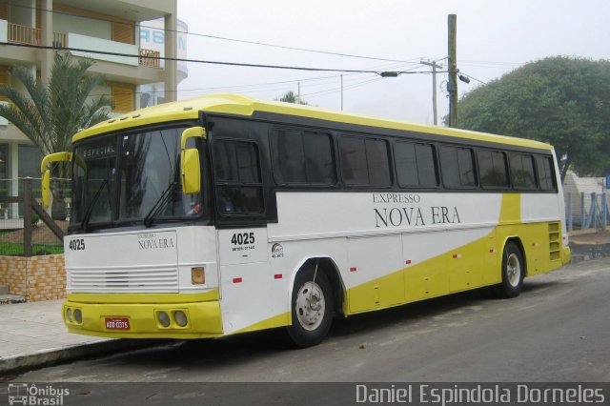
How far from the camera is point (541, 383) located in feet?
22.0

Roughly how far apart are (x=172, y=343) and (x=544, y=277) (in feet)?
36.3

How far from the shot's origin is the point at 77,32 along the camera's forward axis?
29.7 metres

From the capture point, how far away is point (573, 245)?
2683 cm

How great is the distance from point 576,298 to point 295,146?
701 cm

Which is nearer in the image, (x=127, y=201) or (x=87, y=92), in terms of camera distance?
(x=127, y=201)

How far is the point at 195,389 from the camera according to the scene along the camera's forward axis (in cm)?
693

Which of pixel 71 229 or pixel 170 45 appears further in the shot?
pixel 170 45

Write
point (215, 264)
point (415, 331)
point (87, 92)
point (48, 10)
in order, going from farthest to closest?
point (48, 10) > point (87, 92) > point (415, 331) > point (215, 264)

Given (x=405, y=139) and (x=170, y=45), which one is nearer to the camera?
(x=405, y=139)

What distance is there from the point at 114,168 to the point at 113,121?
0.65m

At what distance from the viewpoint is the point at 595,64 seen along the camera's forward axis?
112 ft

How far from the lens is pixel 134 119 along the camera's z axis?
815 cm

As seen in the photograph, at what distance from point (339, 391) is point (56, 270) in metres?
8.57

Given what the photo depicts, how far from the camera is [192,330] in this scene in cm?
745

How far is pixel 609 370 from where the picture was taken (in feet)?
23.8

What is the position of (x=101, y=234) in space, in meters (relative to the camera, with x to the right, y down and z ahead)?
(-2.45, 0.38, 8.11)

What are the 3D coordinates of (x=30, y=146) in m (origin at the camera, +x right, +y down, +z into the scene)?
(-11.47, -2.37, 28.16)

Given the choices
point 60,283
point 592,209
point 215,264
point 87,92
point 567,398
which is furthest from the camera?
point 592,209

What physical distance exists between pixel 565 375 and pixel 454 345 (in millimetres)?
1833

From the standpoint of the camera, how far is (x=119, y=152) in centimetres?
819

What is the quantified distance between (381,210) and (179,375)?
408 centimetres

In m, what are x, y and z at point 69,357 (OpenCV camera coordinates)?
(-3.12, 2.05, 8.91)
